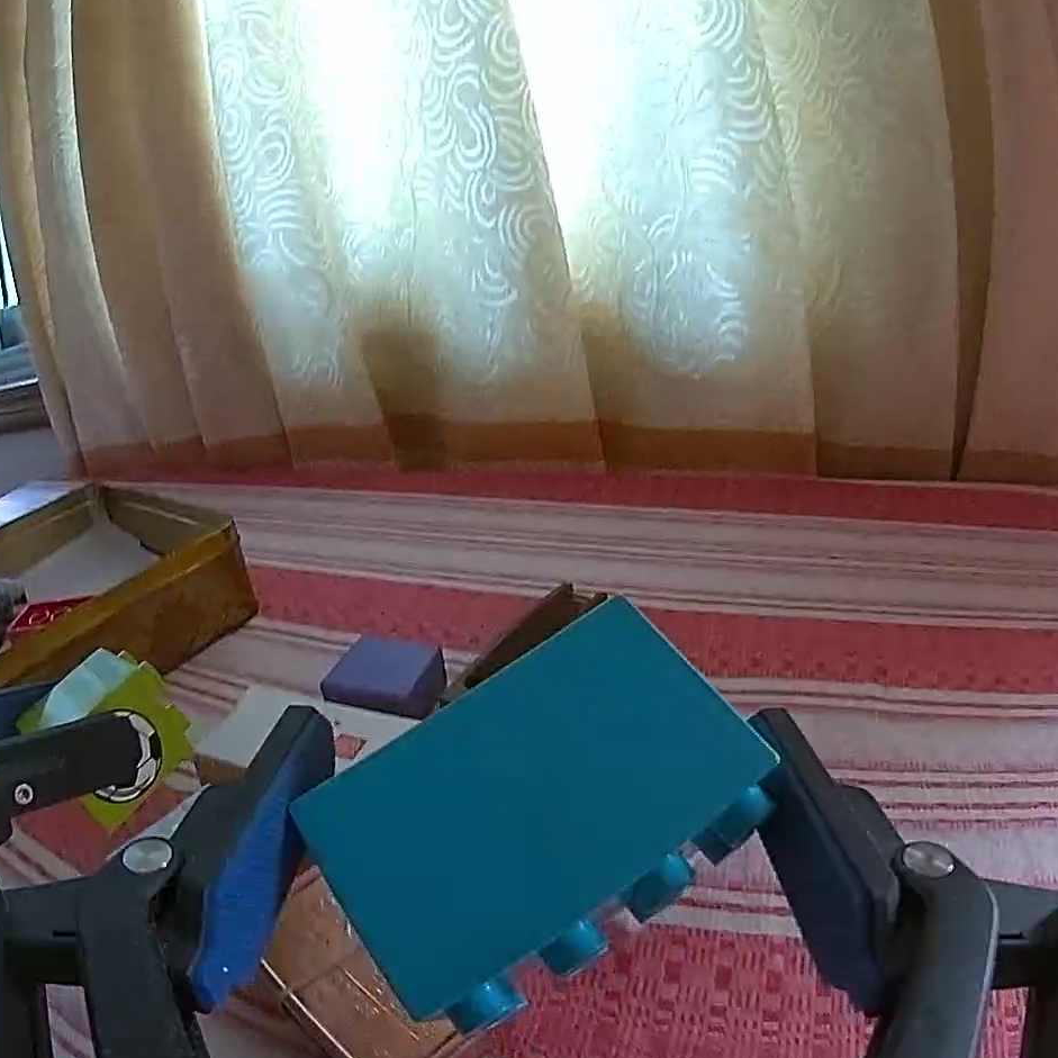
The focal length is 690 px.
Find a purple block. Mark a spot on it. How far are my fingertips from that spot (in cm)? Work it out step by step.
Where the fingertips would meet: at (539, 725), depth ≈ 12.9 cm
Purple block: at (390, 676), depth ≈ 26.1 cm
Forward = object depth − fingertip depth = 26.1 − 12.9 = 13.2 cm
Right of the fingertips ≈ -5.7 cm
Down from the fingertips ≈ 1.8 cm
Distance = √(forward² + right² + down²) = √(13.2² + (-5.7)² + 1.8²) = 14.5 cm
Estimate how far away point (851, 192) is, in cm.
37.3
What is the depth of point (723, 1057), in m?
0.130
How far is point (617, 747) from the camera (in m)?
0.095
